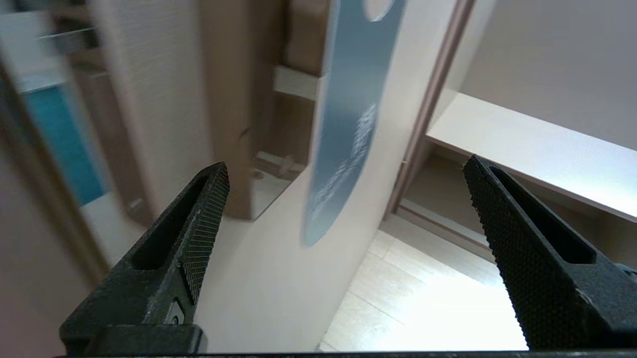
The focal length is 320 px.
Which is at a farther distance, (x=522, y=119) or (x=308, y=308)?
(x=522, y=119)

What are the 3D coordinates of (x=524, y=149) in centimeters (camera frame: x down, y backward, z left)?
(-11.5, -112.5, -72.3)

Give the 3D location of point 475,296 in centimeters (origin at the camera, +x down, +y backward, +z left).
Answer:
(40.5, -112.2, -54.7)

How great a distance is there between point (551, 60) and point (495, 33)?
8.63 inches

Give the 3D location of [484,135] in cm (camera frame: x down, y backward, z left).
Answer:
(-16.9, -116.9, -60.3)

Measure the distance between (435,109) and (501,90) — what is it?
441 mm

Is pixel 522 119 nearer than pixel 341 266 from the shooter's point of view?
No

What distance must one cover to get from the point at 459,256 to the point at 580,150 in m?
0.57

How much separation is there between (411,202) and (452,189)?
222 millimetres

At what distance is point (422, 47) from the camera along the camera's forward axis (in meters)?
0.68

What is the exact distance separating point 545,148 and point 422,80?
623 millimetres

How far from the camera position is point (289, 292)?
18.25 inches

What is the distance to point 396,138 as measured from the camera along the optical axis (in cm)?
84.0

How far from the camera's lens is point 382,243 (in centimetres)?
127.6

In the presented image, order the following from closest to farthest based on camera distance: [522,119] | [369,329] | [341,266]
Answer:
[341,266] → [369,329] → [522,119]

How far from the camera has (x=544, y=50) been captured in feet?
3.75

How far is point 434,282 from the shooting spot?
3.799 ft

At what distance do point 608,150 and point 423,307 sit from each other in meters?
0.88

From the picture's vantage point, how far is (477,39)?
44.91 inches

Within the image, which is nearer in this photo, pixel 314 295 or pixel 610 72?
pixel 314 295

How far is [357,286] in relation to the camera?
1.13 metres

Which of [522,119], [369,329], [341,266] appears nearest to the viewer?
[341,266]

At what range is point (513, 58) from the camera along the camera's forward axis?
1.21 meters
